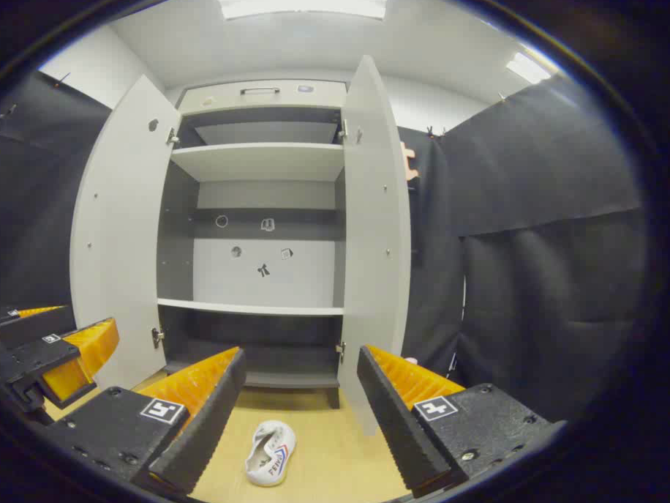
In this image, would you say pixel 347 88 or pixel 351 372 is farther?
pixel 347 88

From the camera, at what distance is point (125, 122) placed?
0.243 m

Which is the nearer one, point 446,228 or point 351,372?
point 351,372

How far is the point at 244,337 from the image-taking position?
2.327 feet

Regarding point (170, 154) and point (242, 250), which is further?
point (242, 250)

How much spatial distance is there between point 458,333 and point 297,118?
127.9 centimetres

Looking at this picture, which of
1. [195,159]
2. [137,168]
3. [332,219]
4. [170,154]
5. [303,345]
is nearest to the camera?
[137,168]

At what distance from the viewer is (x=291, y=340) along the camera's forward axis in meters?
0.736

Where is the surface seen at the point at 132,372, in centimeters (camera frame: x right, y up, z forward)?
(-40.0, -28.5, 27.9)

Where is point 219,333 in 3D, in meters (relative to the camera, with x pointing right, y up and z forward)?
(-0.389, -0.324, 0.694)

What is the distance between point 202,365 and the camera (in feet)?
0.338

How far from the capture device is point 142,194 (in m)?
0.366

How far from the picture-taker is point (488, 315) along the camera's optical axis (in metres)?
0.883

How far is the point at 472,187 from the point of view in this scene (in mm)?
986

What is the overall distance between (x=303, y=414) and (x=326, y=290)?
0.453m

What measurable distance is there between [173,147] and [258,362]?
718mm

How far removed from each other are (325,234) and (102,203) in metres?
0.655

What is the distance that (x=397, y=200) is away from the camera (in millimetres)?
277

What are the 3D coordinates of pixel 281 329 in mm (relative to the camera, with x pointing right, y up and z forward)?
(-174, -299, 732)

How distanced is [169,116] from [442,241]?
1.209m

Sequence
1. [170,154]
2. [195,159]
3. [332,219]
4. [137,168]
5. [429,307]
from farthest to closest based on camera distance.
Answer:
1. [429,307]
2. [332,219]
3. [195,159]
4. [170,154]
5. [137,168]

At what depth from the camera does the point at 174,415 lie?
0.162 feet

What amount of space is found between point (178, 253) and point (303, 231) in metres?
0.412
